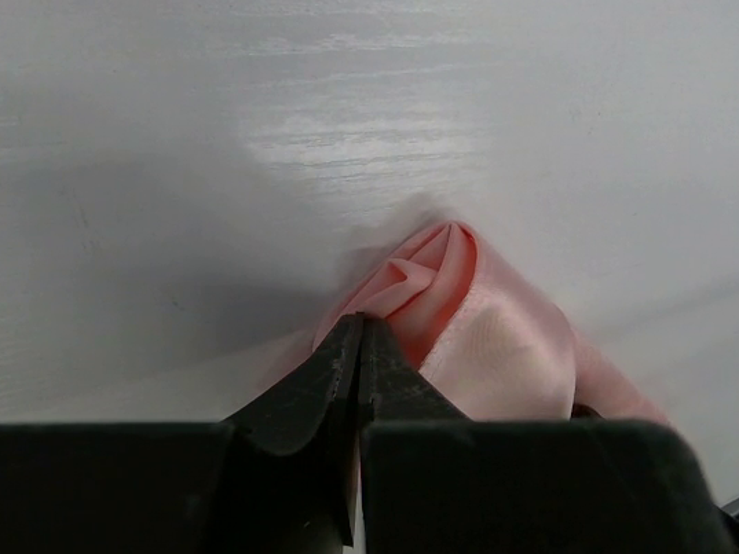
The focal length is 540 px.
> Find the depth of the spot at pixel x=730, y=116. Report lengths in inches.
around 7.2 in
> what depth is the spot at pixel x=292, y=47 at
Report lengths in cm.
around 10.8 cm
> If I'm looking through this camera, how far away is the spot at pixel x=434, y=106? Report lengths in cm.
around 13.0 cm
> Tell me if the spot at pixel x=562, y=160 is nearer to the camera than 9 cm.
nope
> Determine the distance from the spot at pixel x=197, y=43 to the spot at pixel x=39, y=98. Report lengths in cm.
around 2.9 cm
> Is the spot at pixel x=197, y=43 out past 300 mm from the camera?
nope
